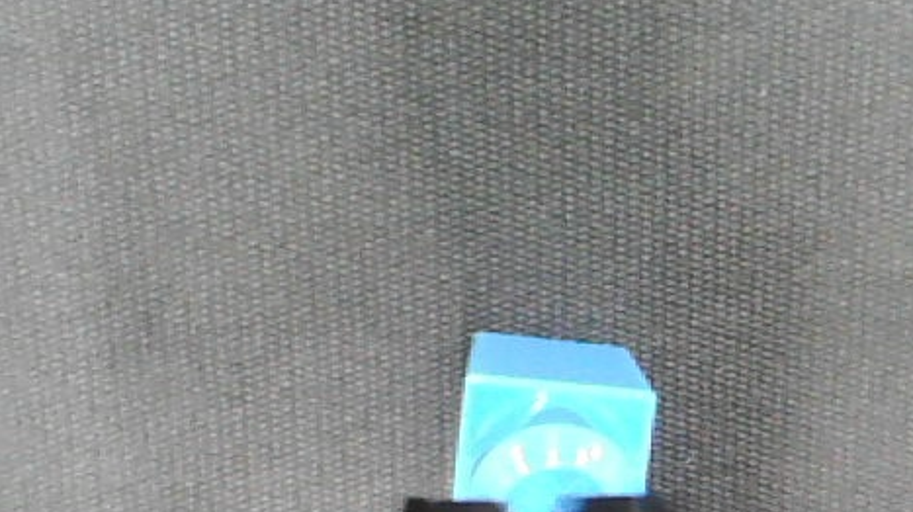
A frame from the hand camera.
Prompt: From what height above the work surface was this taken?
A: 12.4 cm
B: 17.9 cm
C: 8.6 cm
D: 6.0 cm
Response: B

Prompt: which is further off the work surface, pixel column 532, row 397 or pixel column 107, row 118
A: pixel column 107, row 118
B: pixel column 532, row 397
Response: B

